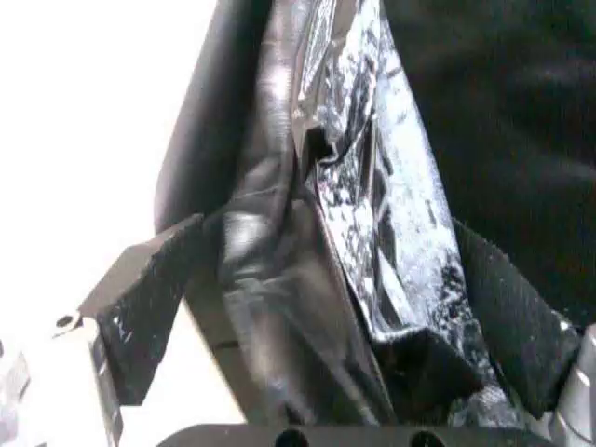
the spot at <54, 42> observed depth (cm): 16
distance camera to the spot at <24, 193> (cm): 18
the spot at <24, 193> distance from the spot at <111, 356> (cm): 17
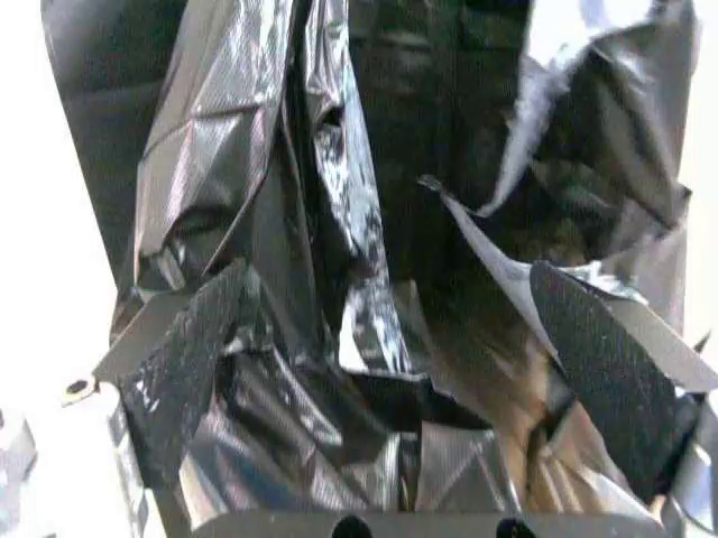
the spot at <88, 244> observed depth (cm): 17
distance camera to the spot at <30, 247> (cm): 16
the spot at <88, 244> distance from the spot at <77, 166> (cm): 3
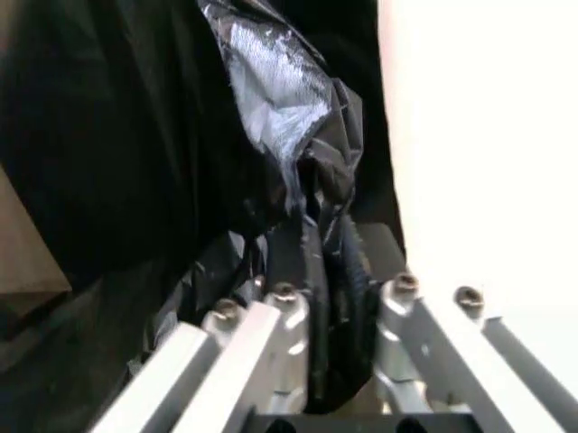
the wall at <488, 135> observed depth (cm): 22
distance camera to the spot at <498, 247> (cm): 24
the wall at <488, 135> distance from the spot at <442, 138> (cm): 3
